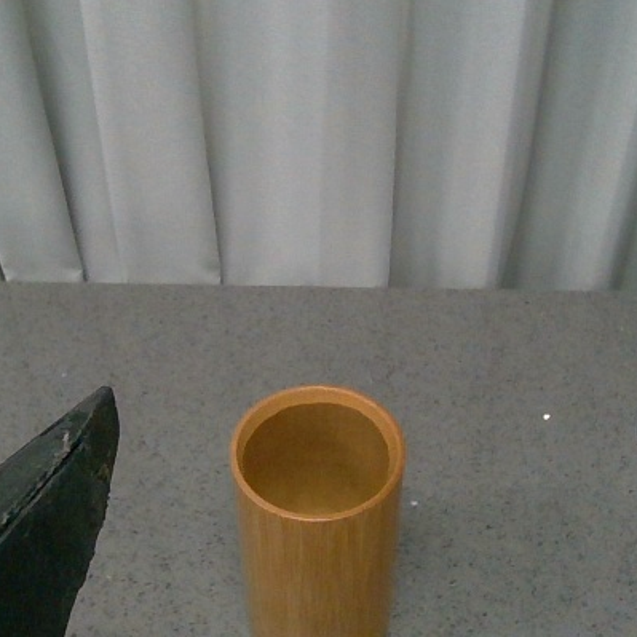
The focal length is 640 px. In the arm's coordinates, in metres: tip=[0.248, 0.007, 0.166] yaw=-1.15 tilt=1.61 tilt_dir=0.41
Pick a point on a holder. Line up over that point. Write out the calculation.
Holder: at (316, 518)
Spot straight below the gripper: below the picture
Gap right in the picture ≈ -0.010 m
Gap up in the picture ≈ 0.102 m
Picture right, in the arm's axes = (cos(yaw), sin(yaw)) = (cos(-1.15), sin(-1.15)) = (0.408, -0.913)
Picture up, in the arm's axes = (-sin(yaw), cos(yaw)) = (0.913, 0.408)
Move = gap right × picture right + gap up × picture up = -0.010 × (0.408, -0.913) + 0.102 × (0.913, 0.408) = (0.089, 0.051) m
Target = tip + move = (0.248, 0.007) + (0.089, 0.051) = (0.337, 0.058) m
Distance to move = √(0.089² + 0.051²) = 0.103 m
Lined up before moving (within 0.02 m)? 0.103 ≥ 0.02, so no
